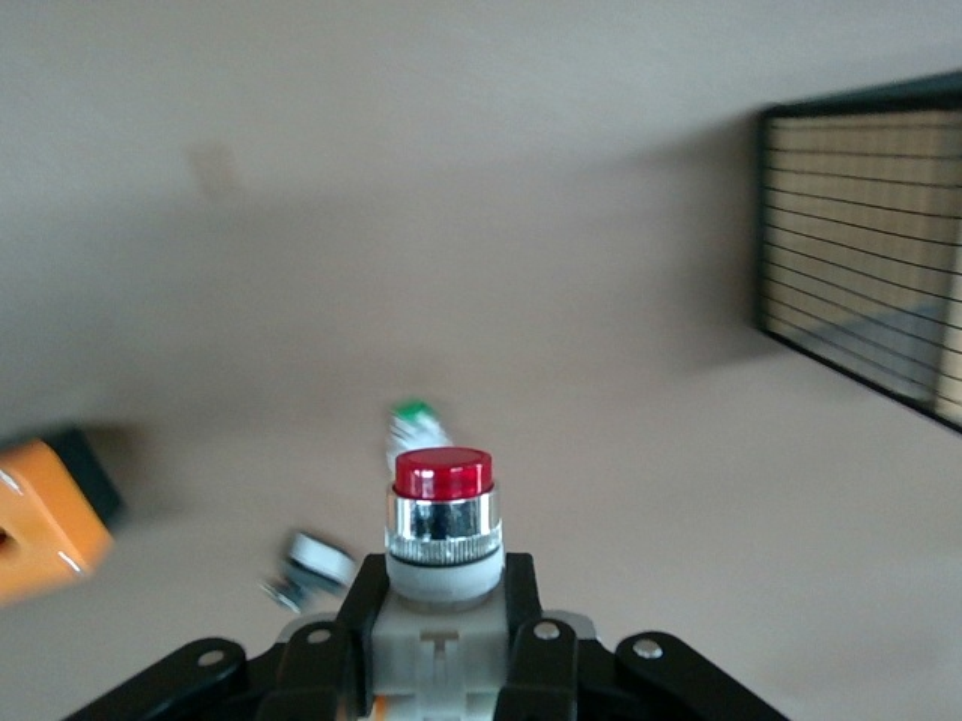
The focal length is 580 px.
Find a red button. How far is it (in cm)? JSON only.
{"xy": [432, 473], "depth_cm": 12.3}
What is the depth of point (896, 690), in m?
0.628
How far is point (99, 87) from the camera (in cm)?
32.0
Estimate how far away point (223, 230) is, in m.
0.356
